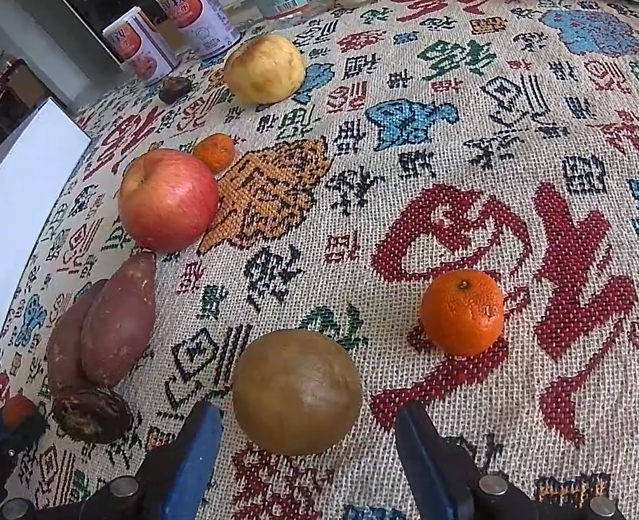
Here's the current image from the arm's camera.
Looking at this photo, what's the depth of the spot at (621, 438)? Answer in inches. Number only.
3.9

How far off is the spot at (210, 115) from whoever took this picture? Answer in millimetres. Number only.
346

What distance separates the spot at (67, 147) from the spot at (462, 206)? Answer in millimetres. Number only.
509

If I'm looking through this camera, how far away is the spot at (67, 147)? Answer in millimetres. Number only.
445

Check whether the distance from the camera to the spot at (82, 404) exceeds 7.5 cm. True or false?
True

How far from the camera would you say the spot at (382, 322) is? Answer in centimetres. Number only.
16.6

